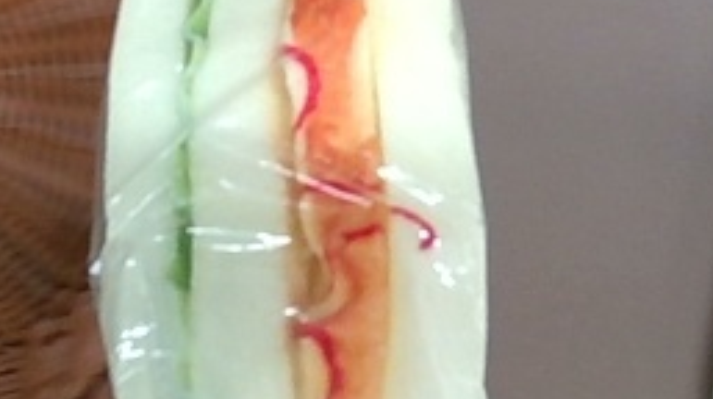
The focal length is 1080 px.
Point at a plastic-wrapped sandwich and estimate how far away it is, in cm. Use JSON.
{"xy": [289, 256], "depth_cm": 13.0}
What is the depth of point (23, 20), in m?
0.390
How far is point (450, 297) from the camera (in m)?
0.128
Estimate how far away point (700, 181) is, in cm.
41.2
